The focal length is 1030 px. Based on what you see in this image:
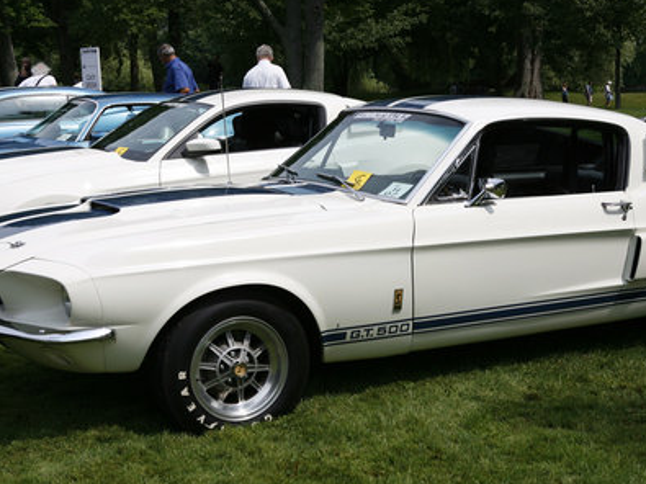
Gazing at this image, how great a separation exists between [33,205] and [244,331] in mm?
3574

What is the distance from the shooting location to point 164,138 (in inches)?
337

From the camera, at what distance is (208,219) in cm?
518

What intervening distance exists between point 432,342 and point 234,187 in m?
1.47

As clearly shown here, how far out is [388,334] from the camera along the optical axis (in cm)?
536

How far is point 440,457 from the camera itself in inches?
187

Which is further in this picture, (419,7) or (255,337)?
(419,7)

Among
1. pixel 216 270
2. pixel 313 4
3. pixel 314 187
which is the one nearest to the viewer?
pixel 216 270

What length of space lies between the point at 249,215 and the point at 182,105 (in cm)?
388

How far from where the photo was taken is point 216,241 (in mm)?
4940

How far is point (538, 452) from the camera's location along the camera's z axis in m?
4.76

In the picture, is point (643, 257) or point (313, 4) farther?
point (313, 4)

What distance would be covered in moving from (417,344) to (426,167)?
98 centimetres

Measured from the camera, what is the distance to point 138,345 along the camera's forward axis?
4798 millimetres

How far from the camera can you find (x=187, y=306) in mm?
4906

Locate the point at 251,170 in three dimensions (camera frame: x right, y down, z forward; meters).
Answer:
(-0.58, -0.58, 8.45)

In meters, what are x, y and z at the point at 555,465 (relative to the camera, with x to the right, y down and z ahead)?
(1.05, 1.01, 4.59)

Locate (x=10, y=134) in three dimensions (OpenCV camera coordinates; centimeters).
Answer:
(-361, -124, 1218)

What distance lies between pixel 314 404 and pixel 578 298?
1.65 meters

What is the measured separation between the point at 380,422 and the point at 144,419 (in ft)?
3.99

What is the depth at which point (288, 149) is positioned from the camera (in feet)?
28.7

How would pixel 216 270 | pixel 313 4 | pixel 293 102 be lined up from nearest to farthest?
pixel 216 270
pixel 293 102
pixel 313 4
